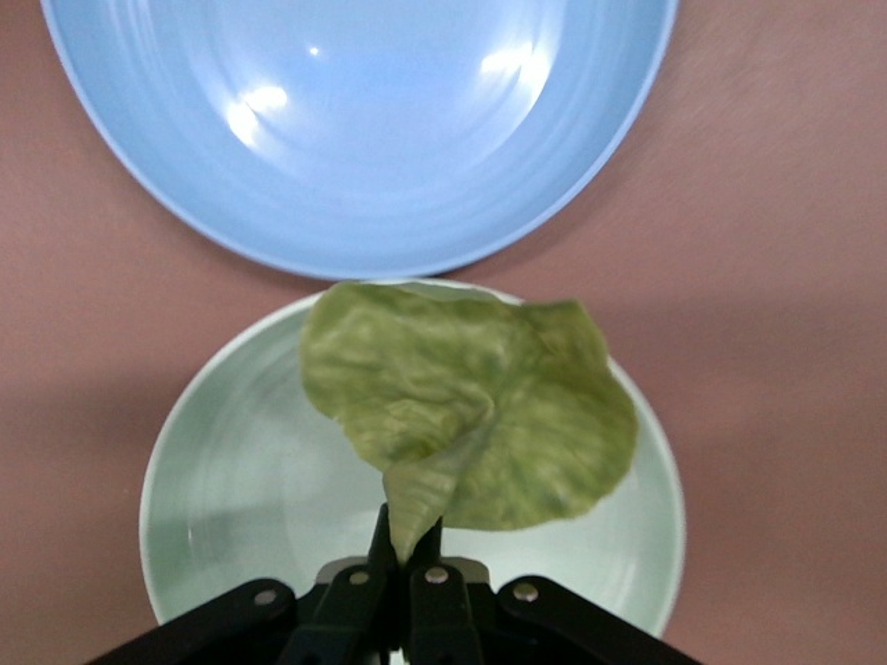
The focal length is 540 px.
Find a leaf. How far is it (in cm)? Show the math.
Pixel: (491, 414)
Endpoints: (343, 429), (608, 361)
Size in the image = √((608 - 343)² + (429 - 361)²) = 274 px
Real size ≈ 7.7 cm
Distance = focal length × real size / size in the image = 540 × 7.7 / 274 = 15.2 cm
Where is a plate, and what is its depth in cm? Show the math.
Pixel: (370, 139)
Endpoints: (106, 139), (621, 139)
Size in the image = 621 - 106 = 515 px
Real size ≈ 16.9 cm
Distance = focal length × real size / size in the image = 540 × 16.9 / 515 = 17.7 cm
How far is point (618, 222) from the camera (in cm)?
20.1
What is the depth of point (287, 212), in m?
0.19
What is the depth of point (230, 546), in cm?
20.7
